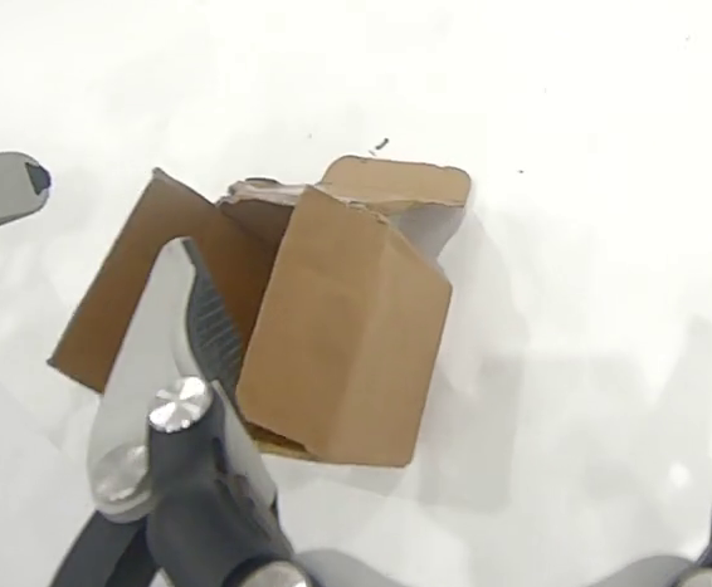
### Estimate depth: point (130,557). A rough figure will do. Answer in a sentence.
It's about 9 cm away.

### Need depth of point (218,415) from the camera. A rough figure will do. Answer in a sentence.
I'd estimate 9 cm.

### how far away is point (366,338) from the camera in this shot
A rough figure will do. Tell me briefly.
Close to 22 cm.

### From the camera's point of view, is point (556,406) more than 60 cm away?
no

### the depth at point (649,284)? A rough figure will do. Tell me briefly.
24 cm from the camera.

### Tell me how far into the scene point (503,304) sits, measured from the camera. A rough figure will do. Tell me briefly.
27 cm or so.

